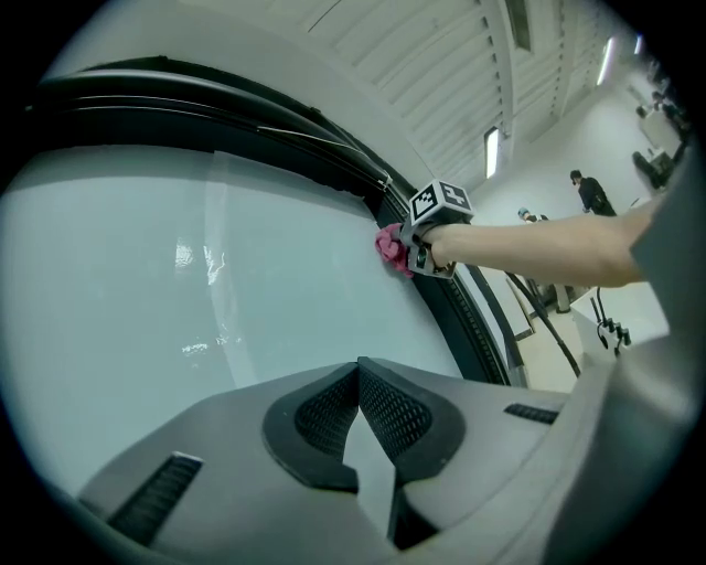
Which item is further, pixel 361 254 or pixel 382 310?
pixel 361 254

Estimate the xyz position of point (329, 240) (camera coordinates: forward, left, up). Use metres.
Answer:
(0.274, 0.044, 0.068)

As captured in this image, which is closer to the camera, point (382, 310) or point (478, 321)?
point (382, 310)

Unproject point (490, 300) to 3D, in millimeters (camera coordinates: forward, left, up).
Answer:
(1499, -1456, -222)

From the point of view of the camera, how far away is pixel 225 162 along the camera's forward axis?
0.664 feet

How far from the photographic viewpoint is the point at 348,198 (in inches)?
17.19

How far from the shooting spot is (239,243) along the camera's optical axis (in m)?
0.162

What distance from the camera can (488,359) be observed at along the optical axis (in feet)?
1.004

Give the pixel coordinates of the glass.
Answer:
(199, 319)

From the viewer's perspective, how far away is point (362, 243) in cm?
34.4

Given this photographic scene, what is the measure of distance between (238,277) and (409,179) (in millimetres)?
2212

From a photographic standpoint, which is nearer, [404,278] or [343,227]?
[343,227]

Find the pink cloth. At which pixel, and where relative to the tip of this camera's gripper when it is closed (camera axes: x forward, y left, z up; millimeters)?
(392, 248), offset (260, -76, 125)

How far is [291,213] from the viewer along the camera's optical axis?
0.247 m

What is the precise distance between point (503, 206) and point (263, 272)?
145.18 inches

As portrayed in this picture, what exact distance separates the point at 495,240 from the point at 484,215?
340.2 centimetres

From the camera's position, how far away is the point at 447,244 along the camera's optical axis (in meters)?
0.226

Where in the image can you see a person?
[589,191]

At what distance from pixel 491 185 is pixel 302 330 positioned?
12.778ft

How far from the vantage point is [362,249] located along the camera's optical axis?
32.8 centimetres
